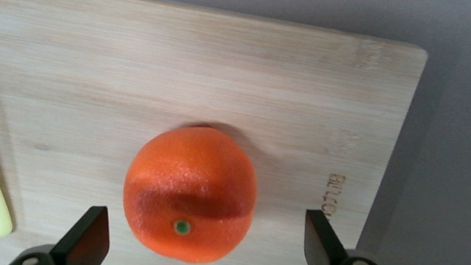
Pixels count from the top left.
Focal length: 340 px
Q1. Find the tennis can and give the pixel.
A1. can't see any tennis can

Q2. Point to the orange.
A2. x=189, y=194

